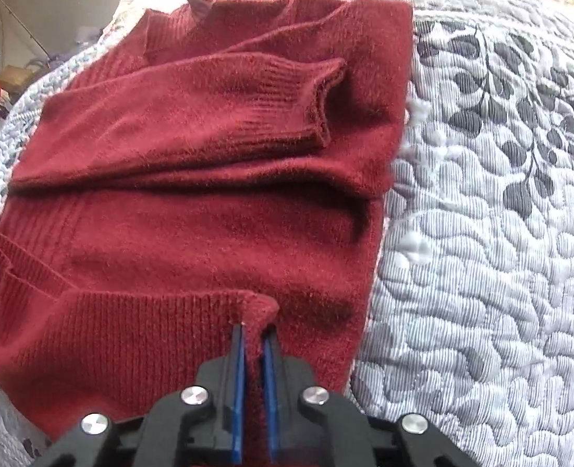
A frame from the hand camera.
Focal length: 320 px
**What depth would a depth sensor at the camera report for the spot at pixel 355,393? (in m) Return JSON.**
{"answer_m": 0.154}

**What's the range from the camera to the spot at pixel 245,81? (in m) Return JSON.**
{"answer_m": 0.230}

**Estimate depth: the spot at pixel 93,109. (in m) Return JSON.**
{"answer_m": 0.302}

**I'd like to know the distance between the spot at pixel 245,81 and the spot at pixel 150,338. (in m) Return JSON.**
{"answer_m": 0.197}

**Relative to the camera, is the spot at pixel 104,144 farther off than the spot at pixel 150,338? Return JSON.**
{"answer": true}

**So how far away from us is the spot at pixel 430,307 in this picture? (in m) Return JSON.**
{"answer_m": 0.159}

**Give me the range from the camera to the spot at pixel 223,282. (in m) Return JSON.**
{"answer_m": 0.188}

